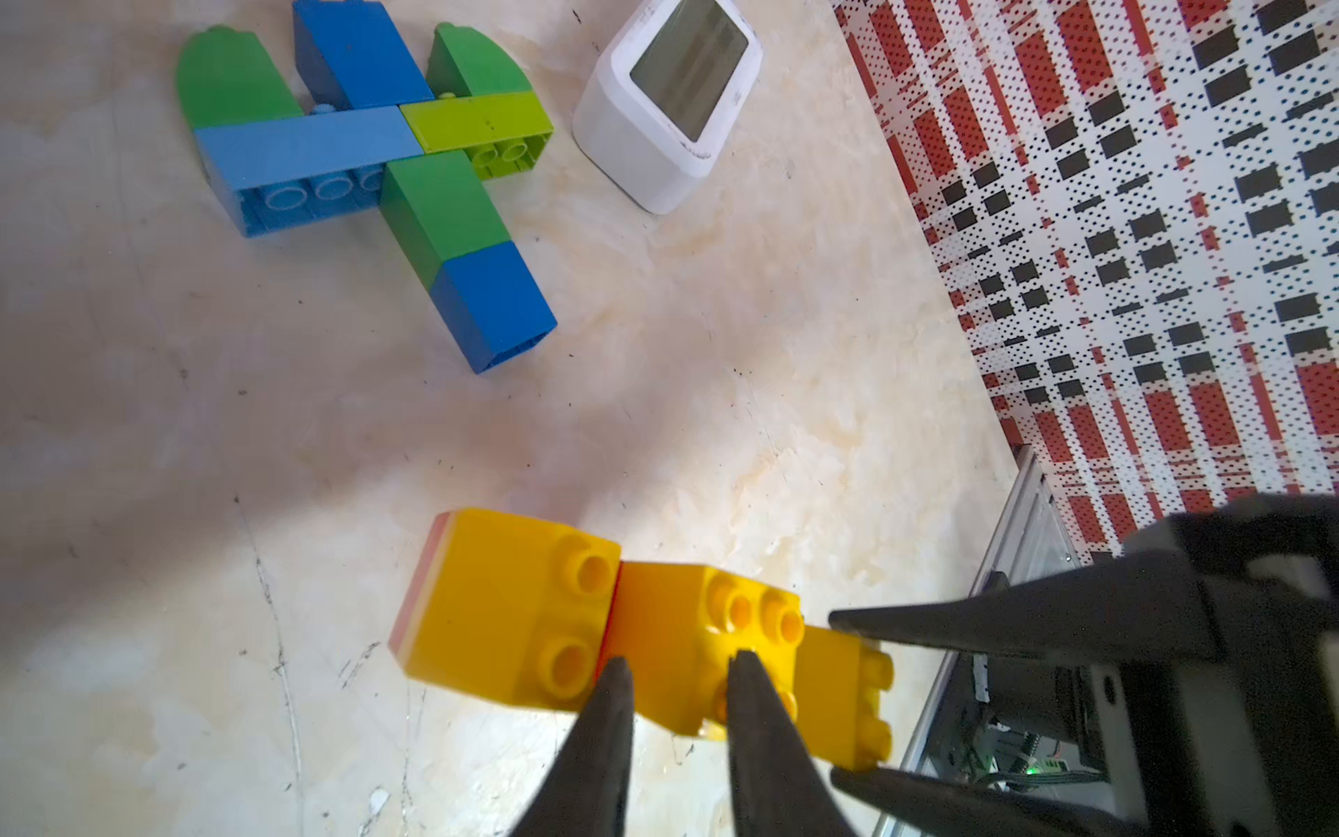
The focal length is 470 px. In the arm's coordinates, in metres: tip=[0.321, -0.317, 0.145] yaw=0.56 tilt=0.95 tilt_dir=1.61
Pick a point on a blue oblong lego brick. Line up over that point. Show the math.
Blue oblong lego brick: pixel (351, 56)
Where the gripper would land: (677, 679)
Offset right in the picture ≈ -0.086 m
Offset up in the picture ≈ 0.193 m
Picture right, in the arm's axes = (cos(yaw), sin(yaw)) = (cos(0.56), sin(0.56)) = (0.847, 0.531)
Picture up, in the arm's axes = (-sin(yaw), cos(yaw)) = (-0.531, 0.847)
Move = offset right * picture right + offset up * picture up = -0.086 * (0.847, 0.531) + 0.193 * (-0.531, 0.847) = (-0.175, 0.118) m
Target = tip + move = (0.321, -0.317) + (-0.175, 0.118) = (0.146, -0.199) m
Distance to move = sqrt((-0.175)^2 + 0.118^2) = 0.211 m
Lined up before moving (within 0.02 m)? 0.211 >= 0.02, so no
